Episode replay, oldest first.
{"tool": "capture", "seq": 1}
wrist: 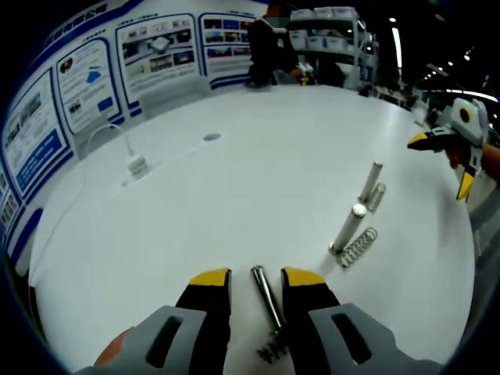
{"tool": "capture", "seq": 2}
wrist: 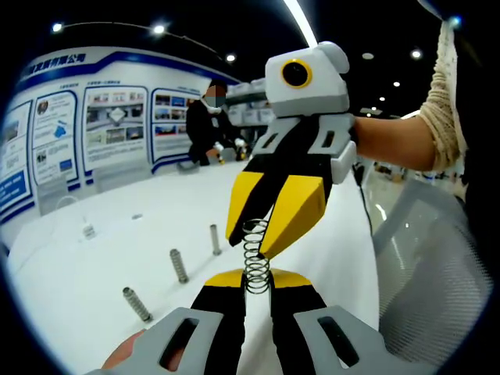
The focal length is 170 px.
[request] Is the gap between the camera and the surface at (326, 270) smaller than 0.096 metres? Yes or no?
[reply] no
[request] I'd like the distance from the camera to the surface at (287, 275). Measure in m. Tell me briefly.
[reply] Close to 0.089 metres.
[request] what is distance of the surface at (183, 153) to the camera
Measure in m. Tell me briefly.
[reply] It's about 2.432 metres away.
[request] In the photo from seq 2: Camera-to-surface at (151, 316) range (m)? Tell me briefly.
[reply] It's about 0.136 metres away.
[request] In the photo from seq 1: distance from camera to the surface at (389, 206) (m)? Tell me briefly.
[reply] 0.165 metres or so.
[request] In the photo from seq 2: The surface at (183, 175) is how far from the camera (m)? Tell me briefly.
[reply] 0.999 metres, roughly.
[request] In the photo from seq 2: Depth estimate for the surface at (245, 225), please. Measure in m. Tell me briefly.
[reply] About 0.093 metres.
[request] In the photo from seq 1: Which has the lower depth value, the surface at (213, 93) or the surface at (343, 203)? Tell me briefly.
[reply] Pretty sure it's the surface at (343, 203).
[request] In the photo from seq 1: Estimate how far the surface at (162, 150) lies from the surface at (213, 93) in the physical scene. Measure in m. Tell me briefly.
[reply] 0.731 metres or so.
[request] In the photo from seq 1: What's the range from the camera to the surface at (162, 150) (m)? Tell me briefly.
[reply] 0.332 metres from the camera.
